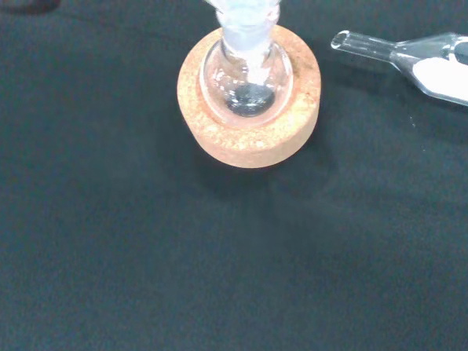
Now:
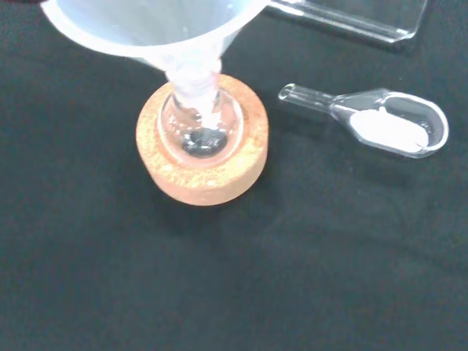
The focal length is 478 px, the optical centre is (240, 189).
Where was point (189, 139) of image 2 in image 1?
[234, 96]
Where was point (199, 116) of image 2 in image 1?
[246, 69]
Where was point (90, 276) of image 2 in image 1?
[135, 244]
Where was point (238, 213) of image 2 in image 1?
[288, 177]
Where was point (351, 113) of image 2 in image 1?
[414, 61]
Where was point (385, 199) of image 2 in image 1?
[453, 157]
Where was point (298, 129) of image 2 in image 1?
[353, 81]
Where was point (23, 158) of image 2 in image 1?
[60, 121]
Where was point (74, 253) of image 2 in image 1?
[117, 220]
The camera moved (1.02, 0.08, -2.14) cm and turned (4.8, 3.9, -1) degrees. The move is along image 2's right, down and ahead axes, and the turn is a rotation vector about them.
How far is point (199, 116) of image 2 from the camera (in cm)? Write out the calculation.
Match in image 1: (246, 69)
Lens distortion: small
Corrected for the turn = (246, 69) rotated by (-4.8, -3.9, 1) degrees = (215, 111)
Disparity in x = 215 − 199 = 16 px
Pixels from centre = 215 − 240 = -25 px
Depth = (focal length × move right − pixels from centre × move ahead) ÷ disparity = (478 × 1.02 − (-25) × (-2.14)) ÷ 16 = (487.56 − 53.5) ÷ 16 = 434.06 ÷ 16 = 27.1 cm
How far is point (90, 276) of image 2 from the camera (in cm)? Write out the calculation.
Match in image 1: (135, 244)
Lens distortion: small
Corrected for the turn = (135, 244) rotated by (-4.8, -3.9, 1) degrees = (97, 284)
Disparity in y = 284 − 276 = 8 px, too small to triangulate
Depth by eye ≈ 28.3 cm
